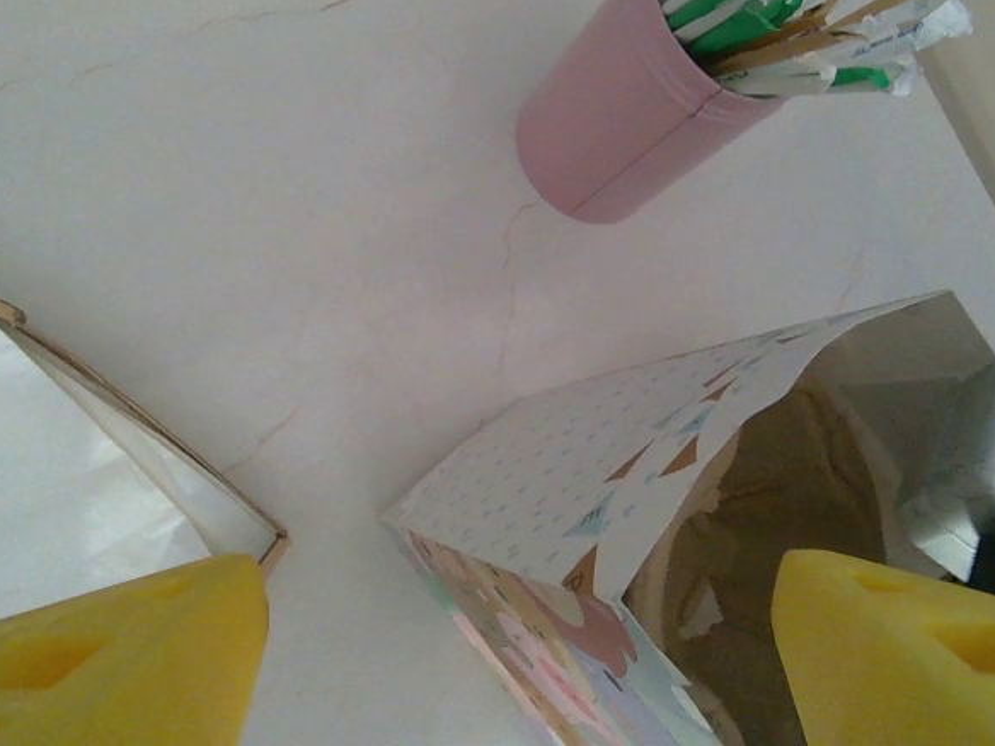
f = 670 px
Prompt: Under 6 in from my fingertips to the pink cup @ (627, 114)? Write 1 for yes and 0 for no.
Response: 0

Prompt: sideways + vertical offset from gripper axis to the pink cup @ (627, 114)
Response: 2.2 in right / 1.0 in up

